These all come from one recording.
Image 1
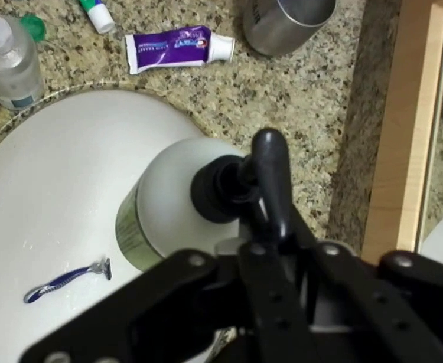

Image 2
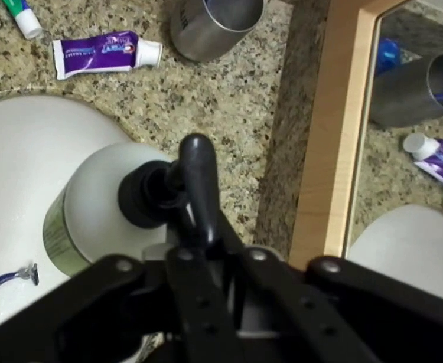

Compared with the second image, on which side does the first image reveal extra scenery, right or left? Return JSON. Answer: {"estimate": "left"}
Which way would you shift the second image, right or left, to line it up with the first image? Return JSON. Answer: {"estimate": "right"}
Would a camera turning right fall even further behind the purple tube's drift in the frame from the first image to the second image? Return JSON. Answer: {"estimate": "yes"}
